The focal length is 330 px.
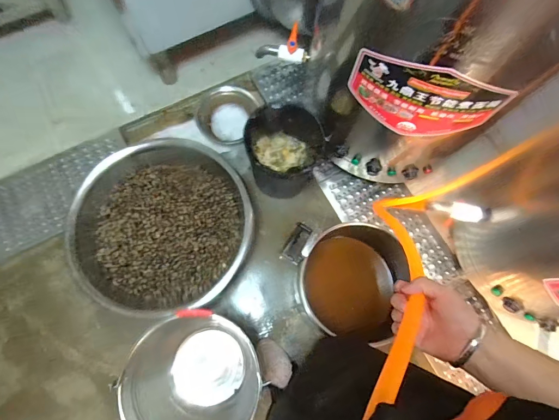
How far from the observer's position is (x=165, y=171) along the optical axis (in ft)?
3.974

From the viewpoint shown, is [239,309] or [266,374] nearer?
[266,374]

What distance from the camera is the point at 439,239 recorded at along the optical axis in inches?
47.63

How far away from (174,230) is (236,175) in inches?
10.49

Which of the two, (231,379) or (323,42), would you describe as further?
(231,379)

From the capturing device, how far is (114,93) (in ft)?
5.526

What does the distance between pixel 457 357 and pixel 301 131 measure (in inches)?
33.67

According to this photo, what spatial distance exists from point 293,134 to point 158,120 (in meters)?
0.609

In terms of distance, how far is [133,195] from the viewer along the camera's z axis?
1106 mm

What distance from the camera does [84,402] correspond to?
970mm

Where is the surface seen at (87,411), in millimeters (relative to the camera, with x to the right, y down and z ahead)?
(-562, 589, 960)

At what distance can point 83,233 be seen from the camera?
1.040 meters

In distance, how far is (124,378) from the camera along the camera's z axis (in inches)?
30.67

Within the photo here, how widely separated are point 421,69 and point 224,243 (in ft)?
2.490

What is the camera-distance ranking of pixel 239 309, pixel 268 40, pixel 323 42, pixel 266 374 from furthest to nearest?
pixel 268 40
pixel 239 309
pixel 266 374
pixel 323 42

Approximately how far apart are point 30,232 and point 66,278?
265 mm

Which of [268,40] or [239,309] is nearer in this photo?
[239,309]

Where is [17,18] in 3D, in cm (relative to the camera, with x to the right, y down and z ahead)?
(-108.6, -79.4, 135.7)

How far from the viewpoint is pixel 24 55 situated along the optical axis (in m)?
1.446

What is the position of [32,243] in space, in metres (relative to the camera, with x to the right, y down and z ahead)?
(-0.896, 0.122, 1.189)

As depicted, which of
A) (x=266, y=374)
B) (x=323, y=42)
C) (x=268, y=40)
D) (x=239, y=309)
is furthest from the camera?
(x=268, y=40)

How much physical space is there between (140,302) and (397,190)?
40.12 inches

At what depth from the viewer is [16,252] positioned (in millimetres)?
1166
